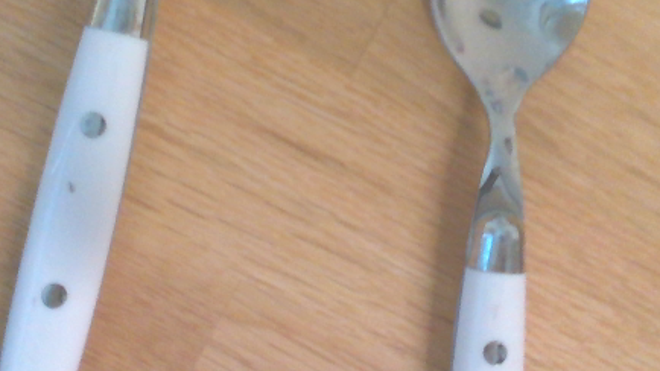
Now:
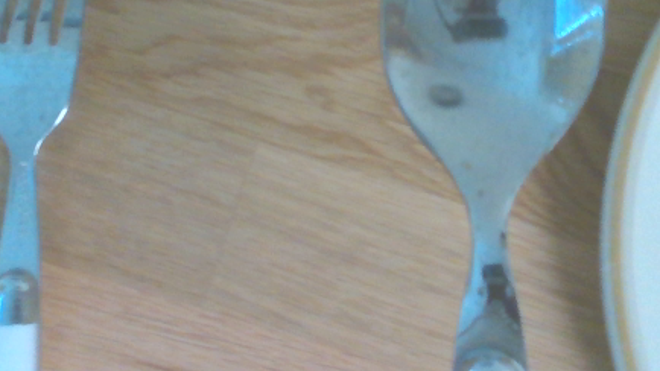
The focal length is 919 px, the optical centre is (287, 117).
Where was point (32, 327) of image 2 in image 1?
[142, 45]
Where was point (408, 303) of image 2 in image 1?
[602, 124]
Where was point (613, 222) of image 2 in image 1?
out of view
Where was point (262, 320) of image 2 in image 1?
[419, 107]
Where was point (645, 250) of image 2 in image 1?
out of view
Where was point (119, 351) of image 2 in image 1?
[234, 109]
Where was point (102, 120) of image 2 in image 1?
out of view
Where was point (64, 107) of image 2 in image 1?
out of view
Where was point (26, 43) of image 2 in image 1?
out of view
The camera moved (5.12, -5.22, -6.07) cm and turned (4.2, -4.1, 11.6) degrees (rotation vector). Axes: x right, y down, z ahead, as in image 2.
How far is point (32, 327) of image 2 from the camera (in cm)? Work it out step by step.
In image 1: (142, 45)
Lens distortion: small
Without the rotation = (142, 45) rotated by (-4.2, 4.1, -11.6) degrees = (204, 136)
Disparity in y = 136 - 327 = -191 px
Pixels from centre = 136 - 117 = 19 px
Depth = (focal length * move down - pixels from centre * move ahead) / disparity = (919 * (-5.22) - 19 * (-6.07)) / (-191) = (-4797.18 - (-115.33)) / (-191) = -4681.85 / (-191) = 24.5 cm
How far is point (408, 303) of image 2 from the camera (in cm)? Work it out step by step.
In image 1: (602, 124)
Lens distortion: small
Without the rotation = (602, 124) rotated by (-4.2, 4.1, -11.6) degrees = (679, 120)
Disparity in x = 679 - 408 = 271 px
Pixels from centre = 679 - 287 = 392 px
Depth = (focal length * move right - pixels from centre * move ahead) / disparity = (919 * 5.12 - 392 * (-6.07)) / 271 = (4705.28 - (-2379.44)) / 271 = 7084.72 / 271 = 26.1 cm
